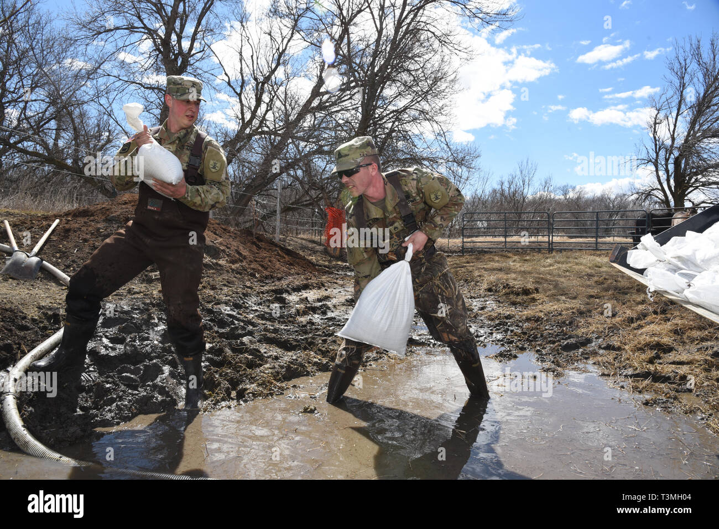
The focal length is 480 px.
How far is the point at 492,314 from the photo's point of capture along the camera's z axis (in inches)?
256

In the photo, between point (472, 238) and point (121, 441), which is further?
point (472, 238)

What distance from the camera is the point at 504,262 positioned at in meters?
12.1

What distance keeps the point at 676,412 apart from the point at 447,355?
6.54 feet

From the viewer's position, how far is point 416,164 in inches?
540

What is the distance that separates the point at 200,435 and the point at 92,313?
3.33 feet

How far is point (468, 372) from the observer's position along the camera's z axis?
3.46 metres

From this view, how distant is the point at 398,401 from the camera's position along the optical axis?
3.56 metres

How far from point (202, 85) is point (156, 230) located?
1067mm

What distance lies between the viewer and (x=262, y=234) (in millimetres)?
11727

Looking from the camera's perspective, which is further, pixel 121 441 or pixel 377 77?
pixel 377 77

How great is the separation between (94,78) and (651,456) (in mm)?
17164

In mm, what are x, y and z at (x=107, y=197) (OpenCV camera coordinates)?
(-8248, -2195, 15688)

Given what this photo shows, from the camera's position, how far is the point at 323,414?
10.7 ft

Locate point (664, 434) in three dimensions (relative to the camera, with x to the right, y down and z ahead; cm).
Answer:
(189, 105, 298)

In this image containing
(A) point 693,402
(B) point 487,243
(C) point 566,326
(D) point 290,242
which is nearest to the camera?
(A) point 693,402

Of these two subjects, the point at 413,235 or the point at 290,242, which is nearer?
the point at 413,235

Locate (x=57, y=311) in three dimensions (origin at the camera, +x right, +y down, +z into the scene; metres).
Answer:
(-2.57, 0.40, 4.09)

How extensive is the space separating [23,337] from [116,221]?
4263 mm

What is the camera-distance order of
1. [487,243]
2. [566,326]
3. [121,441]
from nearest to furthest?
[121,441], [566,326], [487,243]

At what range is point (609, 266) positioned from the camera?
9695 millimetres

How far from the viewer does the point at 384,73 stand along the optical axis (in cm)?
1389

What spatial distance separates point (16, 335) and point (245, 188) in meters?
13.6
